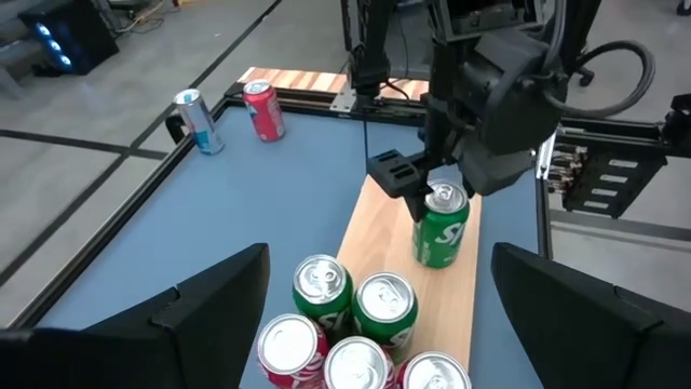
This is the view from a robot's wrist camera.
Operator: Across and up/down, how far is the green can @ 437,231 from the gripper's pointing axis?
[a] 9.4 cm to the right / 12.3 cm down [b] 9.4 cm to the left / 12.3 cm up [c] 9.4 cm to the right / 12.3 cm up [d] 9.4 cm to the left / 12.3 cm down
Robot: a
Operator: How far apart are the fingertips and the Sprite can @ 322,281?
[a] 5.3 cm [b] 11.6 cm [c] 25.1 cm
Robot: c
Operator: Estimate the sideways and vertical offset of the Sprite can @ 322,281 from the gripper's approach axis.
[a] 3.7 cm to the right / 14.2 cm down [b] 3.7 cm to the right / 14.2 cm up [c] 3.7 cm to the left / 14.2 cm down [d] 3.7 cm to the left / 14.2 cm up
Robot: c
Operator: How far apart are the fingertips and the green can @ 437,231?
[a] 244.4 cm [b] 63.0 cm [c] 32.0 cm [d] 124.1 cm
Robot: c
